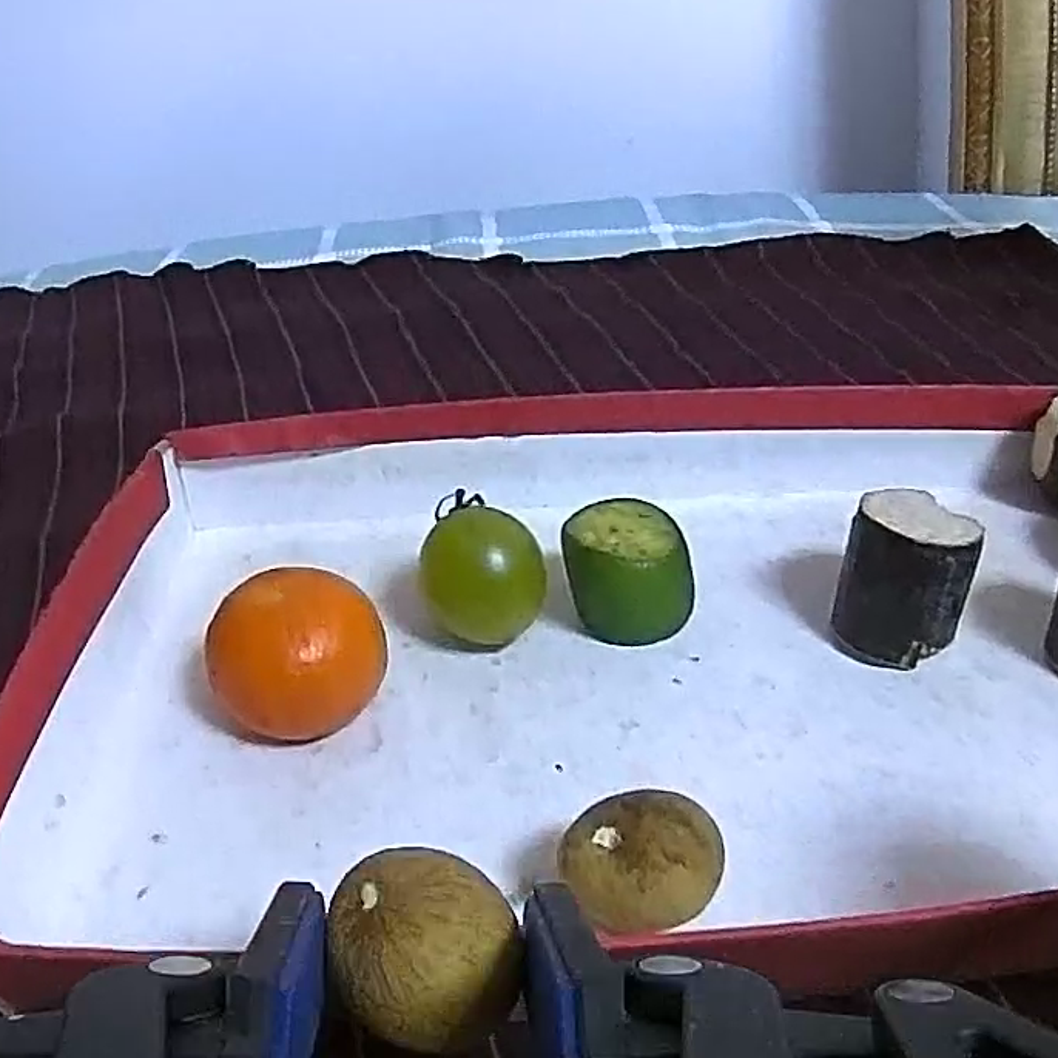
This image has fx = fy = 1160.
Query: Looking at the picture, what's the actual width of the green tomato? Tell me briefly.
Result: Close to 3.3 cm.
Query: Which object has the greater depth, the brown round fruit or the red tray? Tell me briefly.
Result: The red tray is further.
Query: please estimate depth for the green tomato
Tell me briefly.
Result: The green tomato sits about 28.1 cm away.
